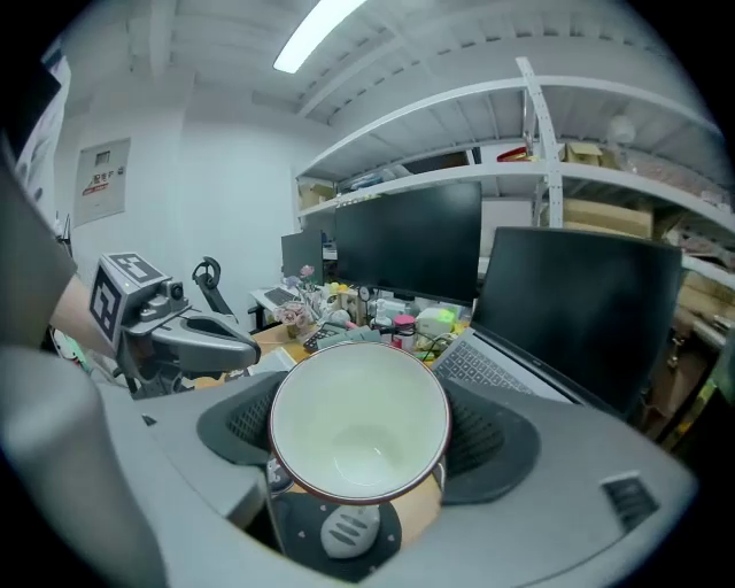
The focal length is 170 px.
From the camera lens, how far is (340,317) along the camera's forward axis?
705mm

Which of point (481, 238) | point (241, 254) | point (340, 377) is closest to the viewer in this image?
point (340, 377)

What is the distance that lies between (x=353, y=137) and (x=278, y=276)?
1.331 metres

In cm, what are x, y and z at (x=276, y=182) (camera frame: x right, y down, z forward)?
(-85.9, -106.4, 140.7)

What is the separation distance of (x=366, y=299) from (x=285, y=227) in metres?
1.368

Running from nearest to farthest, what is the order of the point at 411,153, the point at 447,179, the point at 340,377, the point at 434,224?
the point at 340,377, the point at 434,224, the point at 447,179, the point at 411,153

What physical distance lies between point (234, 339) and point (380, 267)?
0.573 m

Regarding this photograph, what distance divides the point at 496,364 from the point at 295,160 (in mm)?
2167

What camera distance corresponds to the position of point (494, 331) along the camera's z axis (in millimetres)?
307

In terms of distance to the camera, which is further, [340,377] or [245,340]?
[245,340]

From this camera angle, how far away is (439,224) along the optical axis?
485 mm

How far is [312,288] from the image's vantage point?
30.39 inches

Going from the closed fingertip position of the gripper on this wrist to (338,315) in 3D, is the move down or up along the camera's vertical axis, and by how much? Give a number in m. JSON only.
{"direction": "down", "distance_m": 0.045}

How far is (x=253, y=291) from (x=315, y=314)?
100.6cm

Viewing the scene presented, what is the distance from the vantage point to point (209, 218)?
1.088 m

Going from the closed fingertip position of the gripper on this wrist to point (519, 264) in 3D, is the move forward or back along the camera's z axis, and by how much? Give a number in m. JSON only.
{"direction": "forward", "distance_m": 0.158}

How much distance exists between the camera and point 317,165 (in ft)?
4.307

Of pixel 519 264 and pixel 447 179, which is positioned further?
pixel 447 179

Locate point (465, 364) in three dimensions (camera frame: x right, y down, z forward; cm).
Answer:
(21.1, 15.3, 31.8)

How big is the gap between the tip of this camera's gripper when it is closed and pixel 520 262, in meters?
0.359

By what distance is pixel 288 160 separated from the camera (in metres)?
1.433

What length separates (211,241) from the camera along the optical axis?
3.729ft

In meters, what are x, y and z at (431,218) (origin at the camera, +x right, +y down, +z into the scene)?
(0.206, -0.228, 0.497)

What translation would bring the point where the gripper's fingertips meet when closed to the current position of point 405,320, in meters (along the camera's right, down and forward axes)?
(0.137, 0.039, 0.430)

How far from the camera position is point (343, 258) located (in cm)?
79.7

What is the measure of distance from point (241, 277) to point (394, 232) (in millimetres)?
1419

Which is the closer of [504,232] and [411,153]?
[504,232]
